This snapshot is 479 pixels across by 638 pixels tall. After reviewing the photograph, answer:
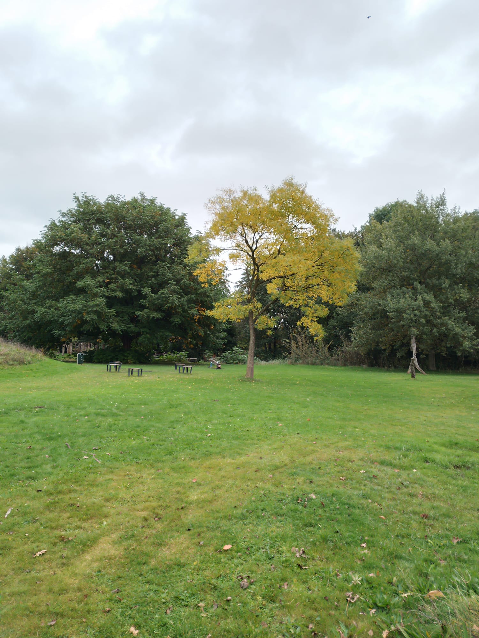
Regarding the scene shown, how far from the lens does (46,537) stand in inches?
153

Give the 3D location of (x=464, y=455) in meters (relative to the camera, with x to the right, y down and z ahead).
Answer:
(4.08, 2.48, 6.48)

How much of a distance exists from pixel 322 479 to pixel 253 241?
13446 mm

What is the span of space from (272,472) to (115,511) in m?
2.43

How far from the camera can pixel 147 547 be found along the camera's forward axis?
12.3ft

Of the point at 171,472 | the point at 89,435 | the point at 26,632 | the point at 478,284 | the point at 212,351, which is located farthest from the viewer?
the point at 212,351

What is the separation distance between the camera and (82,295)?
86.7 feet

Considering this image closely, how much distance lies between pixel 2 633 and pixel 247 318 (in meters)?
39.6

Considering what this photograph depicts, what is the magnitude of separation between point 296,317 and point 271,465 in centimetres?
3557

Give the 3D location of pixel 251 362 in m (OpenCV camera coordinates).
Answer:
(0.58, 2.17, 17.78)

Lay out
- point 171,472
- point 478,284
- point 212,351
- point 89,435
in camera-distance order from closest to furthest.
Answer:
point 171,472 < point 89,435 < point 478,284 < point 212,351

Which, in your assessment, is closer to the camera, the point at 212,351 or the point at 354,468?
the point at 354,468

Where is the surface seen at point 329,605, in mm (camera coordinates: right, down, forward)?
(736, 2351, 2920)

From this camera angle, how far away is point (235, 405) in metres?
10.9

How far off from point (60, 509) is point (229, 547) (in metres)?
2.27

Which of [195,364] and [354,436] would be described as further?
[195,364]

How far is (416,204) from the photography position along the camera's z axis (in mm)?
27781

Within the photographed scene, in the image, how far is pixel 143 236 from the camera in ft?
94.7

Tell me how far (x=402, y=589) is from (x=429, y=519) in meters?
1.55

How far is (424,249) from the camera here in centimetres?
2577

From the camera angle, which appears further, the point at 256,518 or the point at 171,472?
the point at 171,472

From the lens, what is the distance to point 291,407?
35.3ft

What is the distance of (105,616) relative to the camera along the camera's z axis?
2.85 m
